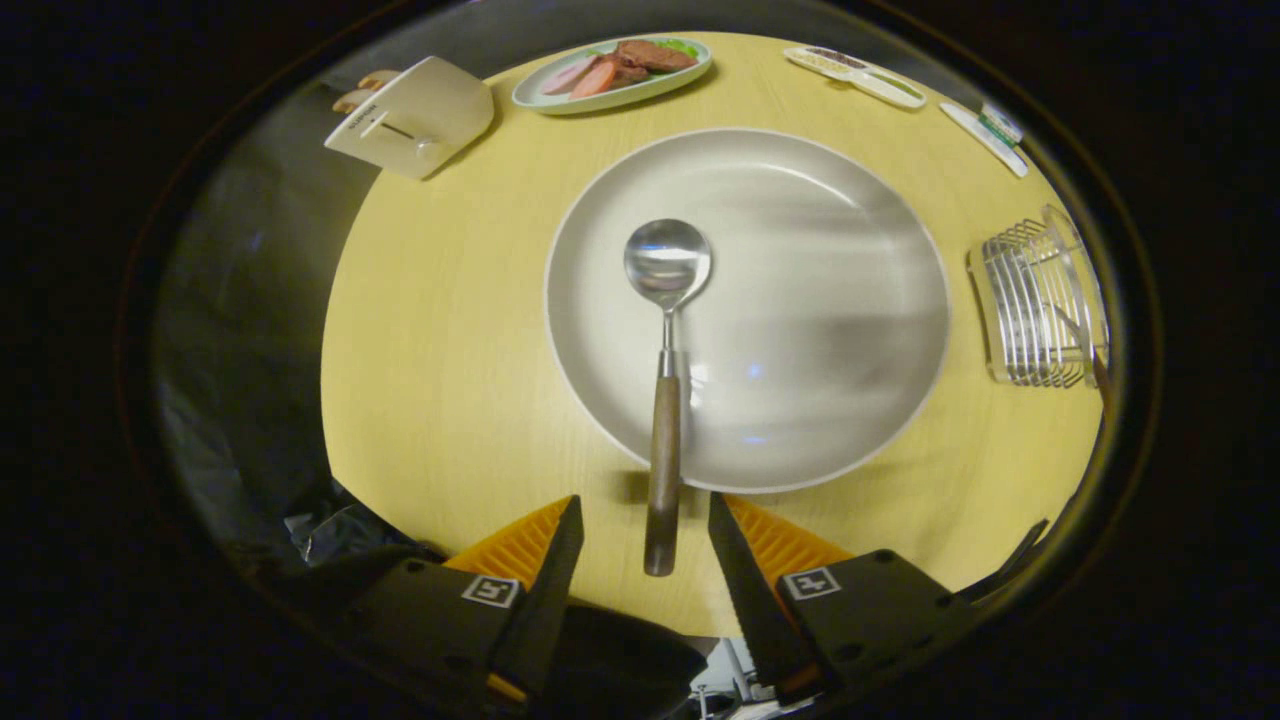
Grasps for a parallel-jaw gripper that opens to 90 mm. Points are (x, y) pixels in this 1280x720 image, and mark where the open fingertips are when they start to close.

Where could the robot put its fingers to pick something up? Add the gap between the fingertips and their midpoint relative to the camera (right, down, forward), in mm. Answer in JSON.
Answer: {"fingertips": [[643, 377], [708, 378]], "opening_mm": 32, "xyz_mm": [13, 2, 158]}

